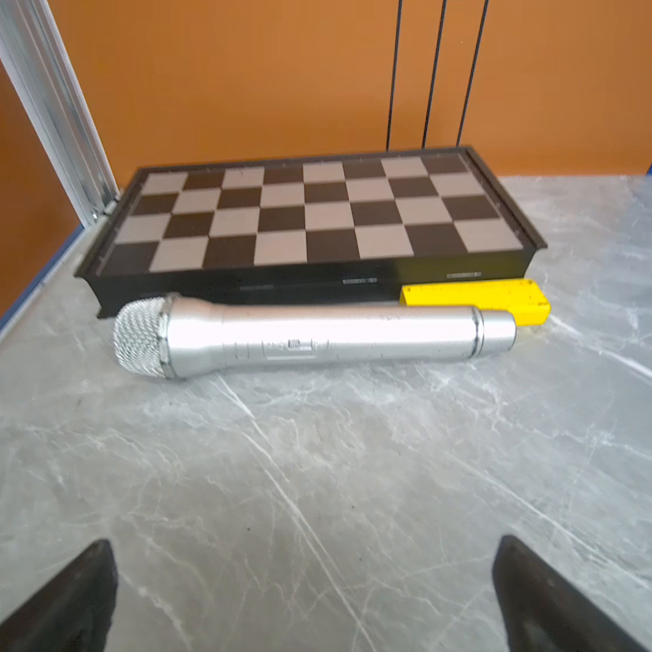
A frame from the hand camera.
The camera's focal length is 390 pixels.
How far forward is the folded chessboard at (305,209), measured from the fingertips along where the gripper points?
about 25.0 centimeters
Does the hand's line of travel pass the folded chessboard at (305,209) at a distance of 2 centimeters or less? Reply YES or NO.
NO
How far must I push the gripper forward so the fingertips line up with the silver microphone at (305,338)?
about 13.5 centimeters
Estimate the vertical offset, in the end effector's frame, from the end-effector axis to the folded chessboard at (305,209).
3.7 centimeters up
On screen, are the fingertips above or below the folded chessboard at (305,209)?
below
